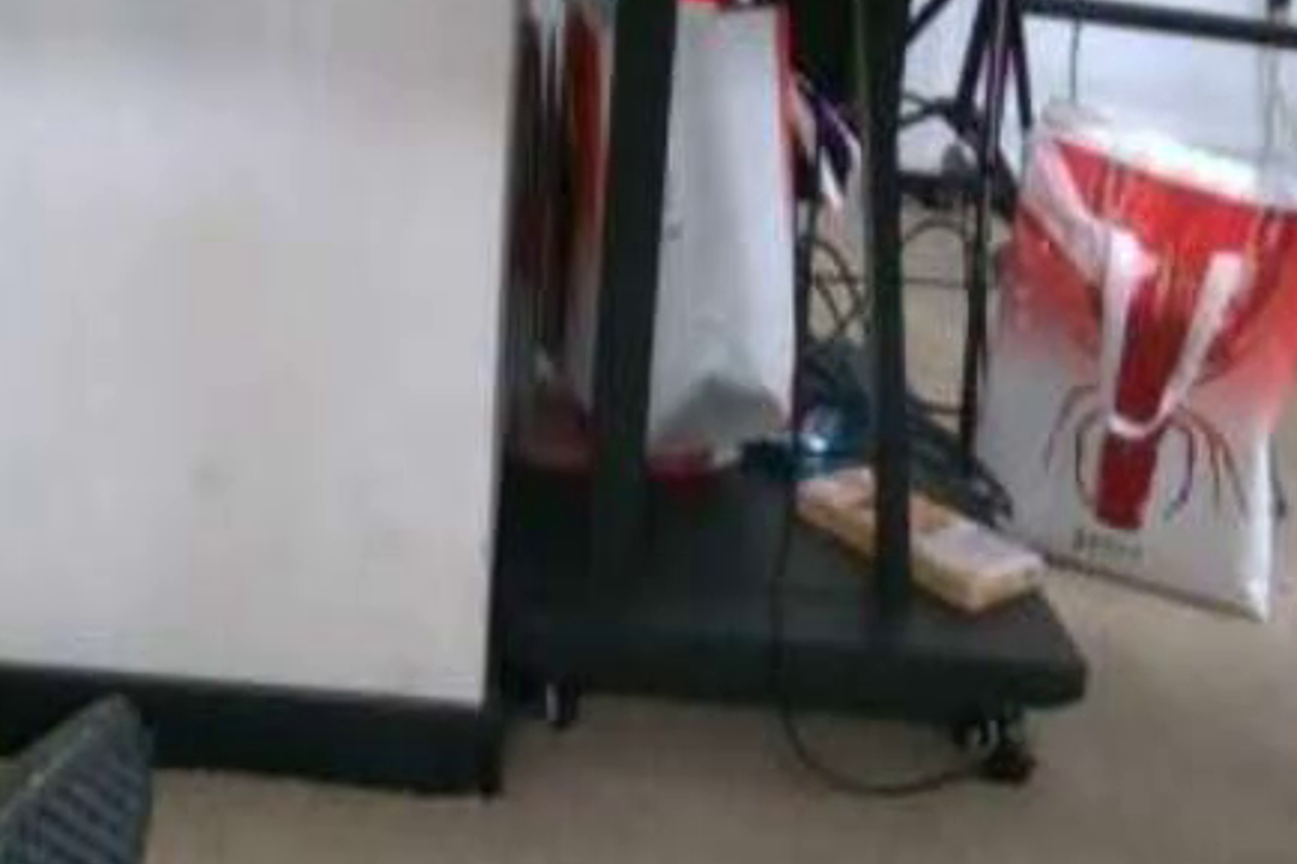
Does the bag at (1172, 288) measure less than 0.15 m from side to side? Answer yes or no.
No.
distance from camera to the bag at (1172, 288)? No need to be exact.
About 128 cm.
